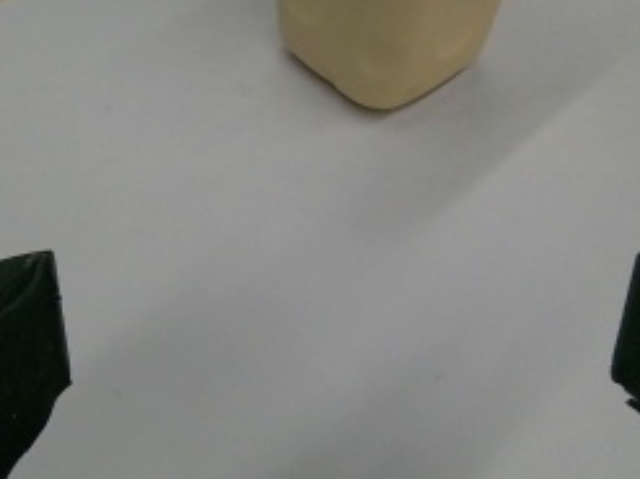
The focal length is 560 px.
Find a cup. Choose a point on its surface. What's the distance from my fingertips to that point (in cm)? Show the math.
Where the fingertips would meet: at (351, 279), depth ≈ 11.2 cm
Cup: at (392, 24), depth ≈ 21.4 cm
Forward = object depth - fingertip depth = 21.4 - 11.2 = 10.2 cm
Right of the fingertips ≈ 2.5 cm
Down from the fingertips ≈ -9.6 cm
Straight-line distance = √(forward² + right² + down²) = √(10.2² + 2.5² + (-9.6)²) = 14.2 cm
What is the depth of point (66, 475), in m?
0.18
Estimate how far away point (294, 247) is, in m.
0.22
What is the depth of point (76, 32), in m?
0.29
